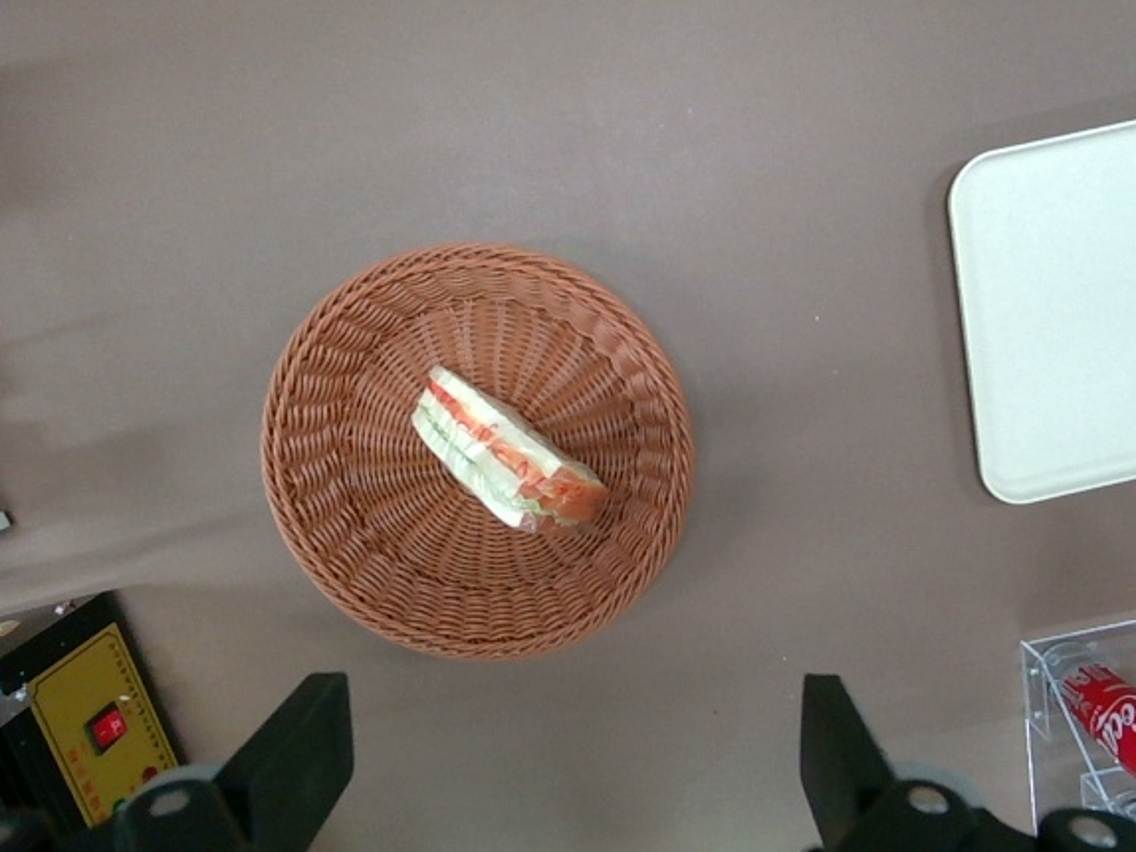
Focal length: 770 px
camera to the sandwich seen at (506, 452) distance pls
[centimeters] 47 cm
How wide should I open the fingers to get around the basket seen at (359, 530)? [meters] 0.29 m
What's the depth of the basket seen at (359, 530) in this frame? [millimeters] 571 mm
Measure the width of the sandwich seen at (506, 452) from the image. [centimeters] 5 cm
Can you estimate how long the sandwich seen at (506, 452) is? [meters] 0.14 m
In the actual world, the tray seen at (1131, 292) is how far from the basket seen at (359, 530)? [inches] 24 in
